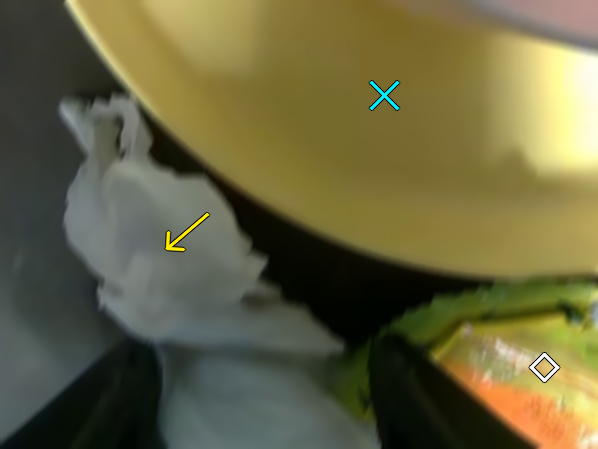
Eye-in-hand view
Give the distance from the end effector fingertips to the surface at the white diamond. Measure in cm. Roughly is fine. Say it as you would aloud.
Five centimetres.

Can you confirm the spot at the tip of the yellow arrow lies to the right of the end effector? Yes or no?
No.

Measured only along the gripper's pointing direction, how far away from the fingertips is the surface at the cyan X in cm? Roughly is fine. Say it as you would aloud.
Three centimetres.

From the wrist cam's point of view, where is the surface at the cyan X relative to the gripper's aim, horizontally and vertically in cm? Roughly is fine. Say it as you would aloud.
Right three centimetres; up four centimetres.

